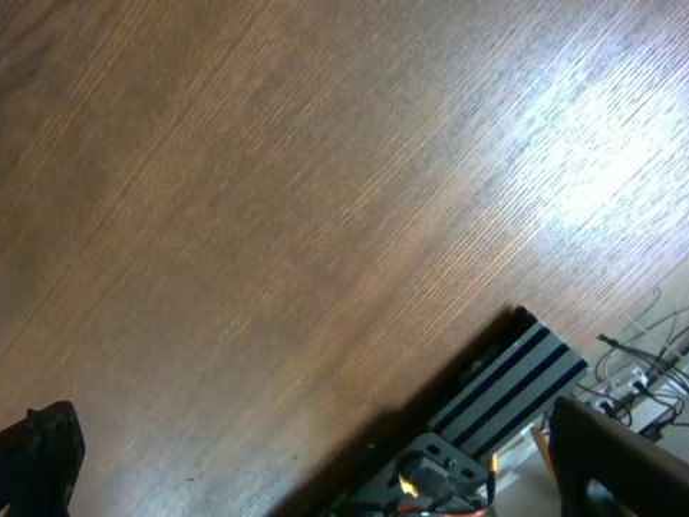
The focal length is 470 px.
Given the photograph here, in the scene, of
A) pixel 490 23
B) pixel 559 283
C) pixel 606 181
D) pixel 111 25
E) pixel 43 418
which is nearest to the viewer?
pixel 43 418

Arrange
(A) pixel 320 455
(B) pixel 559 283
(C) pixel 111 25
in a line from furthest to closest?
(A) pixel 320 455 > (B) pixel 559 283 > (C) pixel 111 25

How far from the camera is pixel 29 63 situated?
0.776ft

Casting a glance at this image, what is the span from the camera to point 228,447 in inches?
13.28

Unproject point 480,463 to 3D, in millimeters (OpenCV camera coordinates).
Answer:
(94, 143, 333)

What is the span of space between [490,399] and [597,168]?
159 mm

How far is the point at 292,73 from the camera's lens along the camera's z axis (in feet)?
0.834

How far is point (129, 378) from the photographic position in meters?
0.310

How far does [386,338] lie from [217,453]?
0.505 ft

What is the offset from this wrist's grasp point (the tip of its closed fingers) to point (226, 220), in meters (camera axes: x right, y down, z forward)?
(-0.064, -0.058, 0.184)

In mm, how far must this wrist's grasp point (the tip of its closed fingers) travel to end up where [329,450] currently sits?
275

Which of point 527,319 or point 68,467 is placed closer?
point 68,467

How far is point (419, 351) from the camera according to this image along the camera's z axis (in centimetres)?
32.4

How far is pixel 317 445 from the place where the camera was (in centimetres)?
34.4

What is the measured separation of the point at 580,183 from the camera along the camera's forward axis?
0.963 feet

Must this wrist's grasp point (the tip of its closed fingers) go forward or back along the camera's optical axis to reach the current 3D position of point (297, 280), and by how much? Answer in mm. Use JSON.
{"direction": "forward", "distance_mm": 203}

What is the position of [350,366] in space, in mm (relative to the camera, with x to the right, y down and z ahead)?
(4, 75, 324)

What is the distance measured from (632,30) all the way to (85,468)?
45.6cm

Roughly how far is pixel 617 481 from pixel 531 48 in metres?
0.246

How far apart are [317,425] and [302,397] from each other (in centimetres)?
2.8

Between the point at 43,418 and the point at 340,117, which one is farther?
the point at 340,117

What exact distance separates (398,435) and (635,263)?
196 mm

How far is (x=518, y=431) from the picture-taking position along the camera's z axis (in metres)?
0.323

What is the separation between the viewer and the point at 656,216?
30.6 cm

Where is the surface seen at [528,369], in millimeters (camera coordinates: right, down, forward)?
(118, 72, 310)

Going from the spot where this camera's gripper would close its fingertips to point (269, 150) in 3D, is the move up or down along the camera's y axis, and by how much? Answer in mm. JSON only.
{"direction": "up", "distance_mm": 97}

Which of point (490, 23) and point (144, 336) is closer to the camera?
point (490, 23)
